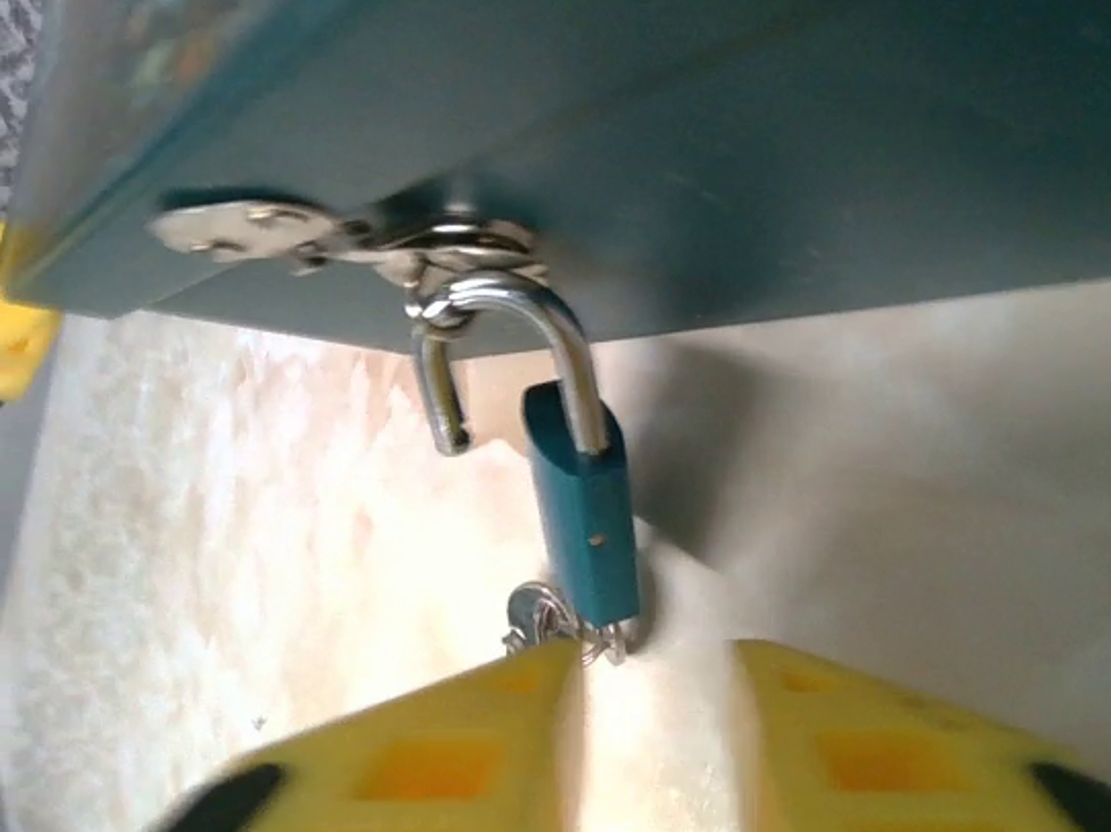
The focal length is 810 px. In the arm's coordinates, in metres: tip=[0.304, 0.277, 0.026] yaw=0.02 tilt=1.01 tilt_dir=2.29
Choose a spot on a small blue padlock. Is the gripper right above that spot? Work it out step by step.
Small blue padlock: pixel (583, 527)
Where the gripper would land: (749, 670)
Error right in the picture ≈ -0.006 m
Error up in the picture ≈ 0.017 m
Picture right, in the arm's axes = (cos(yaw), sin(yaw)) = (cos(0.02), sin(0.02)) = (1.000, 0.020)
Picture up, in the arm's axes = (-sin(yaw), cos(yaw)) = (-0.020, 1.000)
Move = error right × picture right + error up × picture up = -0.006 × (1.000, 0.020) + 0.017 × (-0.020, 1.000) = (-0.006, 0.017) m
Target = tip + move = (0.304, 0.277) + (-0.006, 0.017) = (0.298, 0.294) m
Distance to move = √((-0.006)² + 0.017²) = 0.018 m
Lined up (within 0.02 m)? 0.018 < 0.02, so yes
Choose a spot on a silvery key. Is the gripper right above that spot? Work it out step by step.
Silvery key: pixel (542, 615)
Where the gripper would land: (749, 670)
Error right in the picture ≈ -0.042 m
Error up in the picture ≈ 0.006 m
Picture right, in the arm's axes = (cos(yaw), sin(yaw)) = (cos(0.02), sin(0.02)) = (1.000, 0.020)
Picture up, in the arm's axes = (-sin(yaw), cos(yaw)) = (-0.020, 1.000)
Move = error right × picture right + error up × picture up = -0.042 × (1.000, 0.020) + 0.006 × (-0.020, 1.000) = (-0.042, 0.005) m
Target = tip + move = (0.304, 0.277) + (-0.042, 0.005) = (0.262, 0.282) m
Distance to move = √((-0.042)² + 0.005²) = 0.042 m
Lined up (within 0.02 m)? 0.042 ≥ 0.02, so no
